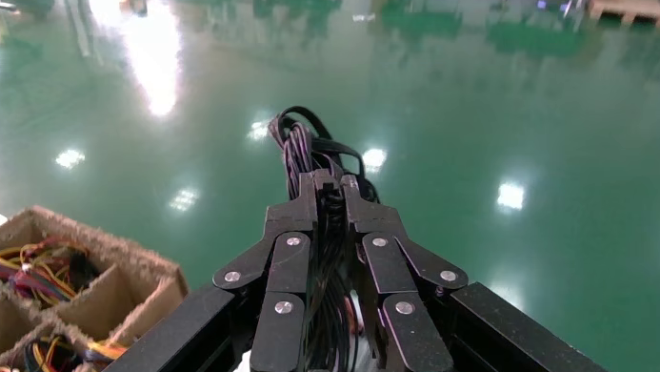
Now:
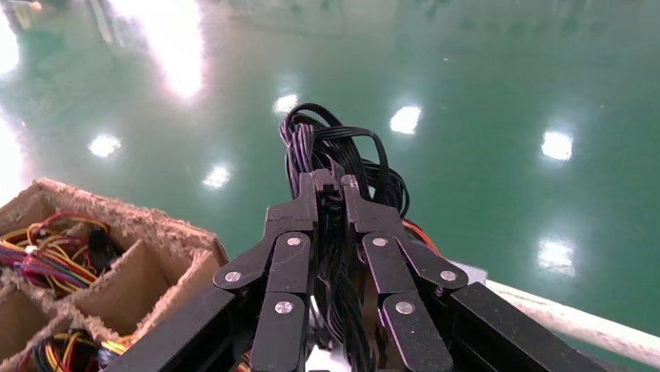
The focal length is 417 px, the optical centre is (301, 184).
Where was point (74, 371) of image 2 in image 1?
[54, 367]
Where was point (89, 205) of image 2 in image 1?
[73, 232]
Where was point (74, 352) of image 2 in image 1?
[54, 352]
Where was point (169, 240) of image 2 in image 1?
[139, 267]
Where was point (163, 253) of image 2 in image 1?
[133, 277]
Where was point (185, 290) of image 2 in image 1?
[150, 308]
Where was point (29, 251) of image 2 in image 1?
[24, 268]
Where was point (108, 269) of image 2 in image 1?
[86, 287]
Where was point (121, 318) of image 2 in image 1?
[93, 328]
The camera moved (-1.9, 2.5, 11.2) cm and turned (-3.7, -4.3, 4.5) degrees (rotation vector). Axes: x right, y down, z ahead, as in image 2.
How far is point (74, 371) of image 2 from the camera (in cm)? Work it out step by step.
Match in image 1: (54, 367)
Lens distortion: small
Without the rotation = (54, 367) rotated by (3.7, 4.3, -4.5) degrees = (113, 346)
Disparity in x = 113 - 74 = 39 px
Pixels from centre = 113 - 301 = -188 px
Depth = (focal length × move right - pixels from centre × move ahead) / disparity = (417 × (-1.9) - (-188) × 11.2) / 39 = (-792.3 - (-2105.6)) / 39 = 1313.3 / 39 = 33.7 cm
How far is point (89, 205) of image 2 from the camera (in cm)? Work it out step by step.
Match in image 1: (73, 232)
Lens distortion: small
Without the rotation = (73, 232) rotated by (3.7, 4.3, -4.5) degrees = (117, 219)
Disparity in x = 117 - 89 = 28 px
Pixels from centre = 117 - 301 = -184 px
Depth = (focal length × move right - pixels from centre × move ahead) / disparity = (417 × (-1.9) - (-184) × 11.2) / 28 = (-792.3 - (-2060.8)) / 28 = 1268.5 / 28 = 45.3 cm
